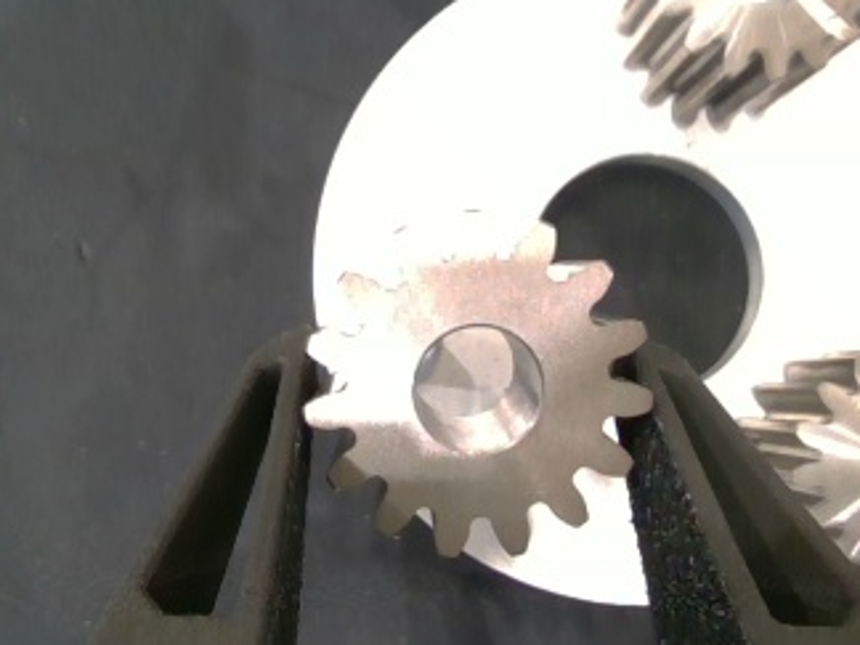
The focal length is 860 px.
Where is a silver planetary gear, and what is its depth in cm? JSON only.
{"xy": [505, 444], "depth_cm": 10.5}
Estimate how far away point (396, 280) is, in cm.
10.4
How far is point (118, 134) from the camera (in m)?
0.183
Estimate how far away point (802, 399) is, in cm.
16.2
